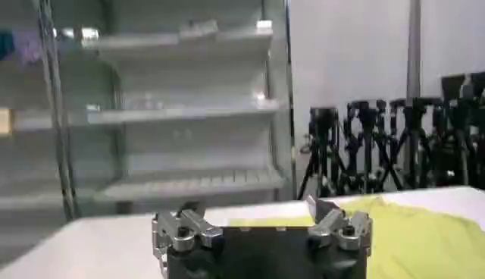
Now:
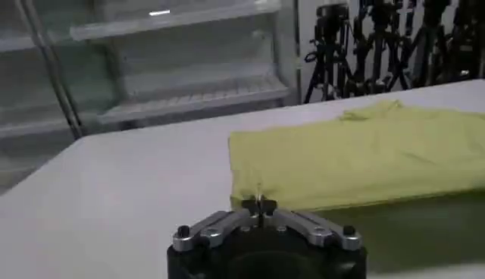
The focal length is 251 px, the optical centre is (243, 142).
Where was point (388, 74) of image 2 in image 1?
[379, 169]
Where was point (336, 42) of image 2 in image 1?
[329, 139]
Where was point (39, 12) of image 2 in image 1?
[66, 100]
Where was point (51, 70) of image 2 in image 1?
[61, 149]
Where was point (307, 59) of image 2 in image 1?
[302, 151]
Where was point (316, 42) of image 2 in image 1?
[310, 137]
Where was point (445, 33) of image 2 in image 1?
[427, 136]
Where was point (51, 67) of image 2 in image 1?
[62, 147]
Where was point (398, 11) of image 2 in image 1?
[382, 115]
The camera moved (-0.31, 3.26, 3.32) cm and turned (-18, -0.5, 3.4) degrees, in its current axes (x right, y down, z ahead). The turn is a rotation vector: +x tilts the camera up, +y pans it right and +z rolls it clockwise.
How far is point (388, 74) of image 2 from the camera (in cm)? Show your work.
Same point in image 1: (379, 169)
Lens distortion: small
Corrected for the turn = (379, 169) rotated by (18, 0.5, -3.4) degrees = (384, 81)
Shift in y = 81 - 74 = 7 px, too small to triangulate
Depth by eye ≈ 145.8 cm
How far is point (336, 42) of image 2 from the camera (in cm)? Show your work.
Same point in image 1: (329, 139)
Lens distortion: small
Corrected for the turn = (329, 139) rotated by (18, 0.5, -3.4) degrees = (334, 51)
Shift in y = 51 - 42 = 9 px, too small to triangulate
Depth by eye ≈ 117.5 cm
